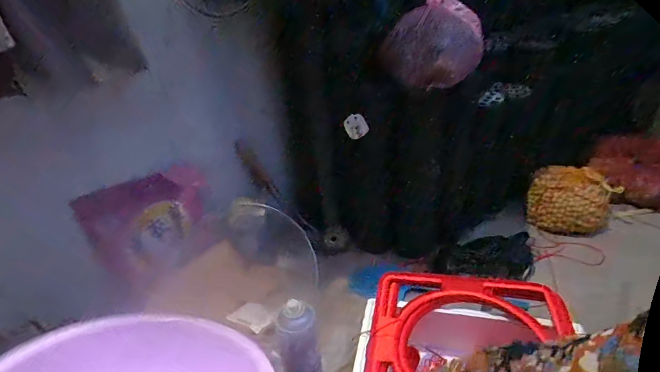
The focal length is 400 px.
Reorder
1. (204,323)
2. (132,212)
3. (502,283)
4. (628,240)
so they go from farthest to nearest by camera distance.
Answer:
1. (628,240)
2. (132,212)
3. (502,283)
4. (204,323)

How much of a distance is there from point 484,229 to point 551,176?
0.892 ft

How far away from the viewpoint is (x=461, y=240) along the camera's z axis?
1.076 metres

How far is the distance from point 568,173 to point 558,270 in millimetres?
286

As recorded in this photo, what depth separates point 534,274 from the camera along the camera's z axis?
3.551ft

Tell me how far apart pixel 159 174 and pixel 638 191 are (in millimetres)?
1304

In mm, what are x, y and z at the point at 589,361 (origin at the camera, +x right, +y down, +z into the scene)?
(183, 124, 281)

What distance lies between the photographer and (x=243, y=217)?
1076 millimetres

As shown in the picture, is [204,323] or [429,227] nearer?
[204,323]

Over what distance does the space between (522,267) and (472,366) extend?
2.634 ft

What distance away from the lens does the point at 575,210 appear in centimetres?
111.7

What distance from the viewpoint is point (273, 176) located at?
105.8 centimetres

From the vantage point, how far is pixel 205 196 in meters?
1.062

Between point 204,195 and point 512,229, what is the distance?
840 mm

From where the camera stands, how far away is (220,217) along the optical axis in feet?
3.530

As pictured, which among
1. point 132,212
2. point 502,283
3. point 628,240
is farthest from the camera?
point 628,240

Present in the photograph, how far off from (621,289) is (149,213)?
1225 millimetres

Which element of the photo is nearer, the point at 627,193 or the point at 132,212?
the point at 132,212

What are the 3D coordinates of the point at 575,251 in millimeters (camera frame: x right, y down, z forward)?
(666, 177, 1081)

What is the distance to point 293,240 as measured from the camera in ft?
3.631

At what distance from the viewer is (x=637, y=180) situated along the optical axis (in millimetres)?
1114

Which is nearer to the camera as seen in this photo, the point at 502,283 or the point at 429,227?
the point at 502,283

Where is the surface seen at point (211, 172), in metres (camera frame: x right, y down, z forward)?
(-0.309, -0.034, 1.041)
